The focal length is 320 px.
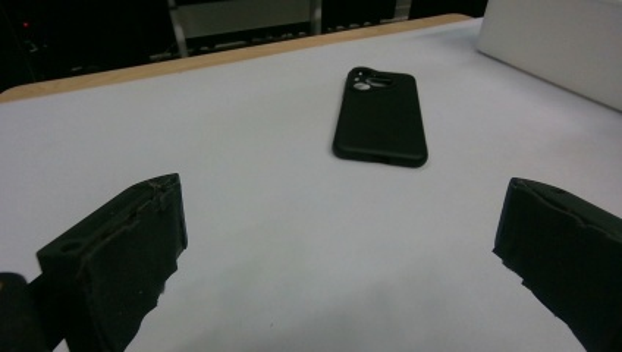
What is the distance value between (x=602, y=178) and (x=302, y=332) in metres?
0.263

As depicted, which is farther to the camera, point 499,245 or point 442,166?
point 442,166

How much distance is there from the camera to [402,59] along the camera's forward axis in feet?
1.398

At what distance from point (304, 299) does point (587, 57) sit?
0.387 meters

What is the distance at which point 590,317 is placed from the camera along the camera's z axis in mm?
67

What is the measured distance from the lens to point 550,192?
0.256ft

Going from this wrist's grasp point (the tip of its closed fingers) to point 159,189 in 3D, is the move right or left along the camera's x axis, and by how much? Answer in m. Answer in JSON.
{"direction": "left", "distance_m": 0.047}

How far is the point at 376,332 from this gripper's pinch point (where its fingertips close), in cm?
8.6

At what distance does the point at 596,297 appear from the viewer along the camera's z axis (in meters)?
0.066

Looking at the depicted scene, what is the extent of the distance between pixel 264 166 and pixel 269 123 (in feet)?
0.206

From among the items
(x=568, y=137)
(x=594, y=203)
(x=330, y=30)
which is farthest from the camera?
(x=330, y=30)

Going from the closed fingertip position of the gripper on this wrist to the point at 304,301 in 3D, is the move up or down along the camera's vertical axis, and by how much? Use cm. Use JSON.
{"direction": "down", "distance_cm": 5.9}

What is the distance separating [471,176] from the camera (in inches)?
9.77

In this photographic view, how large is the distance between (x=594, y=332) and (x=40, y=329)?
0.103 m

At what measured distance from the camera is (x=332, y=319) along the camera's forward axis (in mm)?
163

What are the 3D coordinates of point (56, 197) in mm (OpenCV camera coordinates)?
(-179, 15, 222)

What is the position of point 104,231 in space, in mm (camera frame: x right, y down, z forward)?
(-39, 10, 60)

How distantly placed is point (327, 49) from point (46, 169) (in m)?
0.354

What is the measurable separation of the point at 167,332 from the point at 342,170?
0.157 meters

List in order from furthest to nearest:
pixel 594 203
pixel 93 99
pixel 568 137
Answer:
pixel 93 99 > pixel 568 137 > pixel 594 203

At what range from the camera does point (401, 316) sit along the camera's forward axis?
0.165m

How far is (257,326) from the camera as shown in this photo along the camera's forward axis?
6.27 inches

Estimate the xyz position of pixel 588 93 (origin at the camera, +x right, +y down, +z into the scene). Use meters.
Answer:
(0.301, -0.091, 0.343)

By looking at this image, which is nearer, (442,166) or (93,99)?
(442,166)

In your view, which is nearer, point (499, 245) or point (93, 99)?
point (499, 245)

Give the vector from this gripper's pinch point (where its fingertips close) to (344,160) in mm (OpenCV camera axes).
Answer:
(17, -20, 147)

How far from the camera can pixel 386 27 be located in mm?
594
